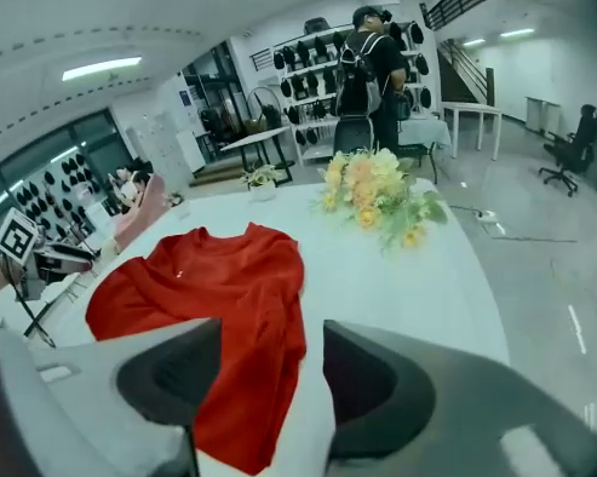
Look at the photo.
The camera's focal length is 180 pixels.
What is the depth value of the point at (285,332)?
About 7.0 in
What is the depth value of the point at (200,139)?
About 163.2 in
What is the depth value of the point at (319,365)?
About 6.2 in
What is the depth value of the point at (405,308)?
About 7.1 in
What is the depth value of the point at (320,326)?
About 7.4 in
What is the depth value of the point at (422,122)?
About 60.8 in
